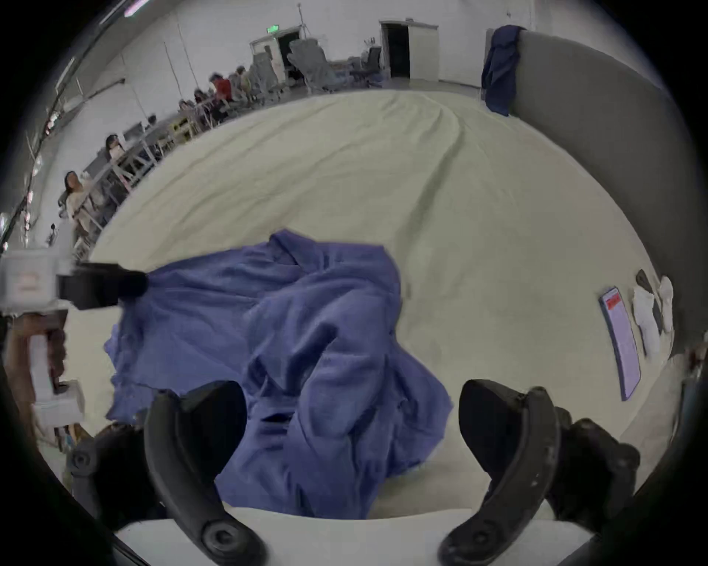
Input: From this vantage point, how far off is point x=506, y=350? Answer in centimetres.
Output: 13.7 centimetres
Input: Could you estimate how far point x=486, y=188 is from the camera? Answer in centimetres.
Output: 24.0 centimetres
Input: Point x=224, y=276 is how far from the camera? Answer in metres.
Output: 0.202 metres
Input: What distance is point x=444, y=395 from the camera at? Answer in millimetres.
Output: 128 millimetres
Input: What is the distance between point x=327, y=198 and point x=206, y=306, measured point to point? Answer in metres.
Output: 0.190 metres
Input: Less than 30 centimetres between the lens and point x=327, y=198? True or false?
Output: True
